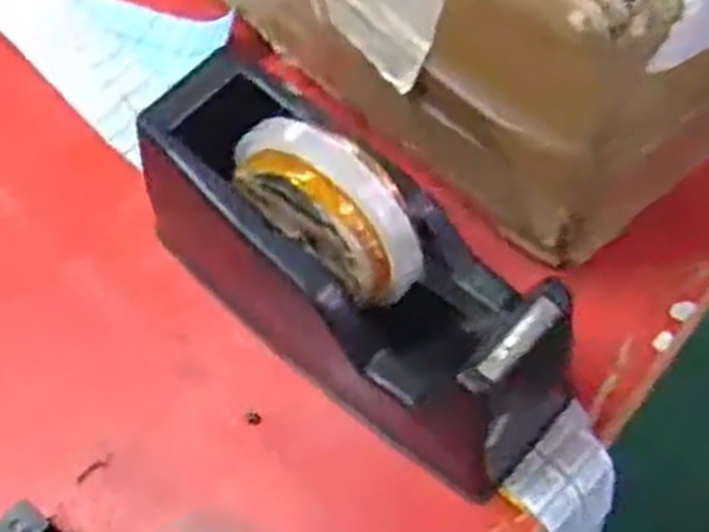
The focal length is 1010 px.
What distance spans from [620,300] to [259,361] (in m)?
0.166

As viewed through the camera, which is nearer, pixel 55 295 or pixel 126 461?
pixel 126 461

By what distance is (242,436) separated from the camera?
0.447 meters

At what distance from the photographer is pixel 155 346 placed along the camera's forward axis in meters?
0.474

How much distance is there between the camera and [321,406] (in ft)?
1.484

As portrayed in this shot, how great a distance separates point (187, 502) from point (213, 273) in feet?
0.352

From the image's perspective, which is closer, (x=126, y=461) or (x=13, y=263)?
(x=126, y=461)

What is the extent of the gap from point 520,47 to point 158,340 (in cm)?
22.3

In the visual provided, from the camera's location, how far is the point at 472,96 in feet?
1.317

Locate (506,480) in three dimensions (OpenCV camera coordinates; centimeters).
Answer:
(6.5, 9.1, 43.3)

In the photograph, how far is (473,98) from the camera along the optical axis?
40.2cm

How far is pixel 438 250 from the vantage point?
0.419 meters

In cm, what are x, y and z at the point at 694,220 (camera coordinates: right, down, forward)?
(15.6, -2.1, 47.3)

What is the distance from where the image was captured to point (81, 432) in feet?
1.507

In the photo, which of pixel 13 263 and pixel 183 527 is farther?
pixel 13 263

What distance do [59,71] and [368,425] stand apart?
0.247 meters

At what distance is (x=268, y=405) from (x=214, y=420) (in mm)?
25

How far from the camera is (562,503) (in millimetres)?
431

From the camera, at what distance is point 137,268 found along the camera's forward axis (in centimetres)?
49.5

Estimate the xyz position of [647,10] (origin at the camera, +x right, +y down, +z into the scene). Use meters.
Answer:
(0.092, -0.080, 0.320)

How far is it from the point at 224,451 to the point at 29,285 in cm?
14.1
